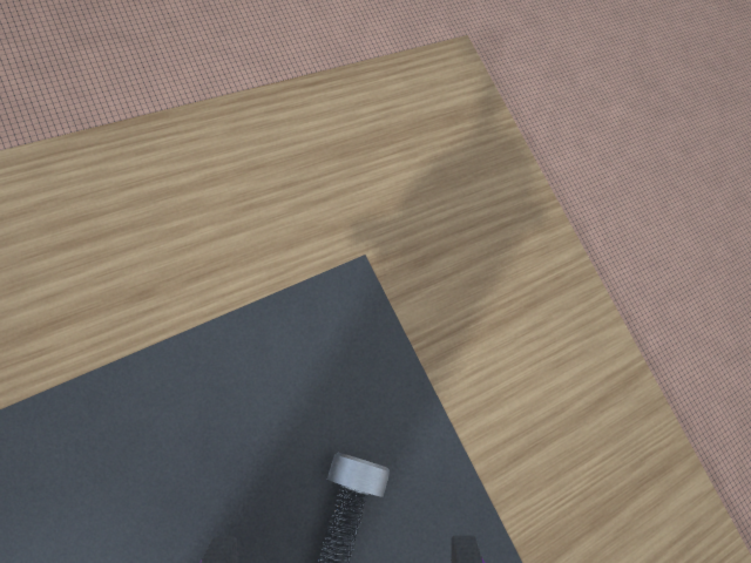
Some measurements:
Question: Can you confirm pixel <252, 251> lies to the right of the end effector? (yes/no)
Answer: No.

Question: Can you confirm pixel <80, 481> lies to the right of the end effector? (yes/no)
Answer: No.

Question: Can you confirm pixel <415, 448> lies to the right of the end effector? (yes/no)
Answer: Yes.

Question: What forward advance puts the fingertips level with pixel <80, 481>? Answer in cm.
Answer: 15.8 cm.

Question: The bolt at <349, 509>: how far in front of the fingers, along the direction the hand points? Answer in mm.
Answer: 163 mm.

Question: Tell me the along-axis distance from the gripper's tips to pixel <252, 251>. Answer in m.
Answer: 0.248 m.

